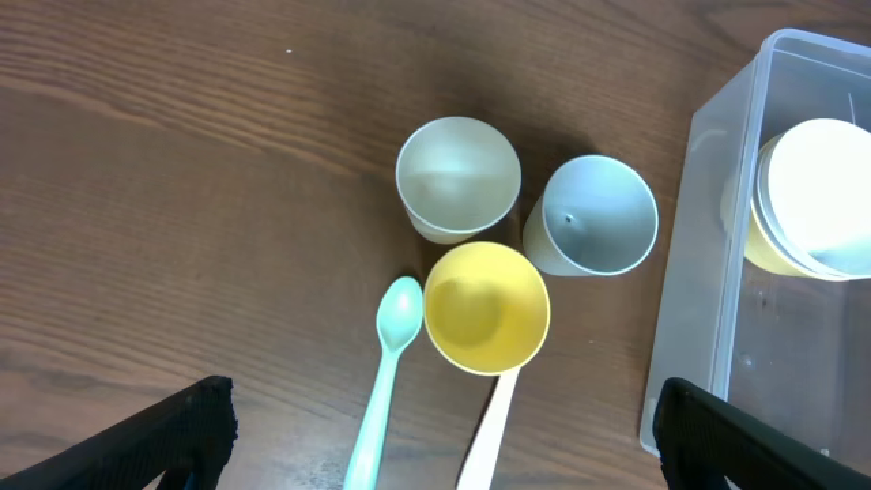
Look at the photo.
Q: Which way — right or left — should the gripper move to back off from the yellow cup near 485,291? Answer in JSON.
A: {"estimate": "left"}
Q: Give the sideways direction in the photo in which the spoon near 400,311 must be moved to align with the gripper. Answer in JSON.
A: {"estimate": "right"}
